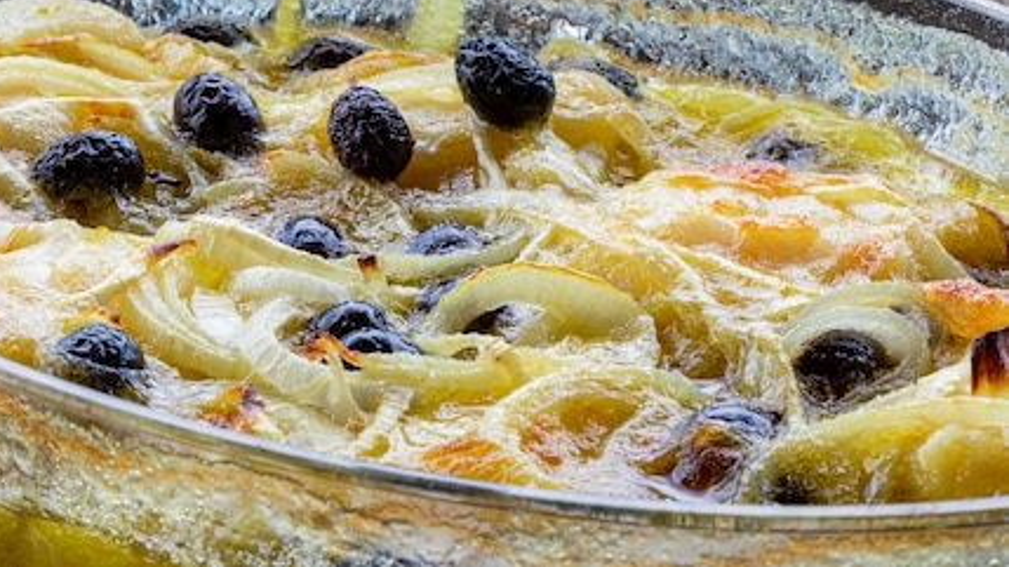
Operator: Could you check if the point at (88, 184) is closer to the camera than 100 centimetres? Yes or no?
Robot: yes
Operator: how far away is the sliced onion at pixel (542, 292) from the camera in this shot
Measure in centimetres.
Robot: 56.4 centimetres
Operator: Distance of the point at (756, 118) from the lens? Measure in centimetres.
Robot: 64.7 centimetres
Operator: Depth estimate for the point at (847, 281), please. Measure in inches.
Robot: 22.9 inches
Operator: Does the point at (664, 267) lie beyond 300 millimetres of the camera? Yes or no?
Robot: yes
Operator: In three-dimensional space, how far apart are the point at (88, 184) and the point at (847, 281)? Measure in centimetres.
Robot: 14.6 centimetres
